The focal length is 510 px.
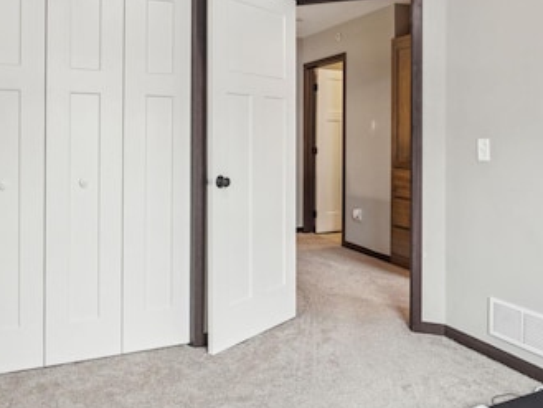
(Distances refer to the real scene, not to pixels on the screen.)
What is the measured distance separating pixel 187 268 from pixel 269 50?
4.40 ft

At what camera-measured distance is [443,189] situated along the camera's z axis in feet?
9.95

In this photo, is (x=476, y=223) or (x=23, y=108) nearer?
(x=23, y=108)

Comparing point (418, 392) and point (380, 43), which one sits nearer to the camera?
point (418, 392)

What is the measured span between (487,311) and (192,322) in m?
1.59

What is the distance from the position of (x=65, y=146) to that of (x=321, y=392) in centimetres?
169

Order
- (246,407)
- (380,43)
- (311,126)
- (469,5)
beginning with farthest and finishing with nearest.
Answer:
(311,126) → (380,43) → (469,5) → (246,407)

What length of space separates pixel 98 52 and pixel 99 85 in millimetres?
169

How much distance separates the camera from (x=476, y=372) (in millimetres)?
2636

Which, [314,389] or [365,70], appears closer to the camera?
[314,389]

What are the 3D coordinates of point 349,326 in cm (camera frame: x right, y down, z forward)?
(47, 73, 324)

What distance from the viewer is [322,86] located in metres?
6.32

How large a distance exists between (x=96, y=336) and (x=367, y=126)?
3.46 m

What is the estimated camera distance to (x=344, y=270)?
464 centimetres

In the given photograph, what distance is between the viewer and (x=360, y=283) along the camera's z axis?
422 centimetres

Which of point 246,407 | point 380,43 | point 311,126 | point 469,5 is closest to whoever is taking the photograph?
point 246,407

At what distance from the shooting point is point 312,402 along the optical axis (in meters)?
2.32

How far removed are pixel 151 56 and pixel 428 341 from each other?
2216 mm

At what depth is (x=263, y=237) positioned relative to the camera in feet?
9.98

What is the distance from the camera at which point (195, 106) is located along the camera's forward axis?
273 cm

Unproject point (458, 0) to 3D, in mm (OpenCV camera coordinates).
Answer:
(1060, -1158, 2823)

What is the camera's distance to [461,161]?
2914mm

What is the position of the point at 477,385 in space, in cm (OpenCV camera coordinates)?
(95, 82, 250)
